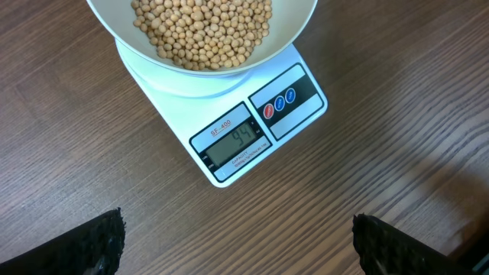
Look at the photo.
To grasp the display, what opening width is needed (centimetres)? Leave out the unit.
1.9
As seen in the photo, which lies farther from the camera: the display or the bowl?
display
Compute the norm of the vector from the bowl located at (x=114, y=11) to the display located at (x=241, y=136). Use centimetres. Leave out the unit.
14.9
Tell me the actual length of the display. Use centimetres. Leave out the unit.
5.2
